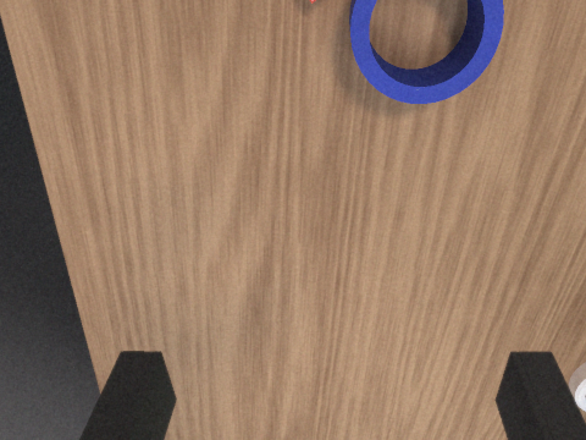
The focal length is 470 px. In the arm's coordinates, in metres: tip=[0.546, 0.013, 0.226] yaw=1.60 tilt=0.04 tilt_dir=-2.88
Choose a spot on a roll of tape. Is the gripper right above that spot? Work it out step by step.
Roll of tape: at (440, 72)
Going straight down, the gripper lands at: (338, 55)
Offset right in the picture ≈ 0.076 m
Offset up in the picture ≈ -0.006 m
Picture right, in the arm's axes = (cos(yaw), sin(yaw)) = (cos(1.60), sin(1.60)) = (-0.029, 1.000)
Picture up, in the arm's axes = (-sin(yaw), cos(yaw)) = (-1.000, -0.029)
Move = offset right × picture right + offset up × picture up = 0.076 × (-0.029, 1.000) + (-0.006) × (-1.000, -0.029) = (0.004, 0.076) m
Goal = tip + move = (0.546, 0.013) + (0.004, 0.076) = (0.550, 0.089) m
Length of the move = √(0.004² + 0.076²) = 0.076 m
Lined up (within 0.02 m)? 0.076 ≥ 0.02, so no
